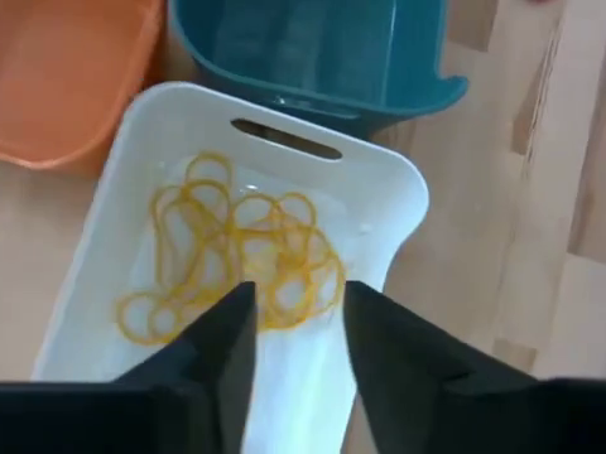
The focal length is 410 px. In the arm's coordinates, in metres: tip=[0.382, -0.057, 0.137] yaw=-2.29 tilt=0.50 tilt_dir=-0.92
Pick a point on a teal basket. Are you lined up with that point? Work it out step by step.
Teal basket: pixel (331, 61)
Spot straight below the gripper: (260, 294)
Offset right in the image ≈ 0.047 m
Offset up in the image ≈ 0.153 m
Image right, in the arm's axes = (cos(yaw), sin(yaw)) = (cos(-2.29), sin(-2.29)) = (-0.659, -0.752)
Image up, in the arm's axes = (-sin(yaw), cos(yaw)) = (0.752, -0.659)
Move = offset right × image right + offset up × image up = 0.047 × (-0.659, -0.752) + 0.153 × (0.752, -0.659) = (0.084, -0.136) m
Target = tip + move = (0.382, -0.057) + (0.084, -0.136) = (0.466, -0.193) m
Length of the move = √(0.084² + (-0.136)²) = 0.160 m
Lined up (within 0.02 m)? 0.160 ≥ 0.02, so no
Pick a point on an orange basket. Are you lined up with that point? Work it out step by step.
Orange basket: pixel (5, 77)
Spot straight below the gripper: (260, 294)
Offset right in the image ≈ -0.154 m
Offset up in the image ≈ 0.129 m
Image right, in the arm's axes = (cos(yaw), sin(yaw)) = (cos(-2.29), sin(-2.29)) = (-0.659, -0.752)
Image up, in the arm's axes = (-sin(yaw), cos(yaw)) = (0.752, -0.659)
Move = offset right × image right + offset up × image up = -0.154 × (-0.659, -0.752) + 0.129 × (0.752, -0.659) = (0.198, 0.031) m
Target = tip + move = (0.382, -0.057) + (0.198, 0.031) = (0.580, -0.026) m
Length of the move = √(0.198² + 0.031²) = 0.200 m
Lined up (within 0.02 m)? 0.200 ≥ 0.02, so no
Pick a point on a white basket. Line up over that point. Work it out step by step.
White basket: pixel (177, 125)
Spot straight below the gripper: (260, 294)
Offset right in the image ≈ -0.046 m
Offset up in the image ≈ 0.083 m
Image right, in the arm's axes = (cos(yaw), sin(yaw)) = (cos(-2.29), sin(-2.29)) = (-0.659, -0.752)
Image up, in the arm's axes = (-sin(yaw), cos(yaw)) = (0.752, -0.659)
Move = offset right × image right + offset up × image up = -0.046 × (-0.659, -0.752) + 0.083 × (0.752, -0.659) = (0.093, -0.020) m
Target = tip + move = (0.382, -0.057) + (0.093, -0.020) = (0.475, -0.077) m
Length of the move = √(0.093² + (-0.020)²) = 0.095 m
Lined up before moving (within 0.02 m)? 0.095 ≥ 0.02, so no
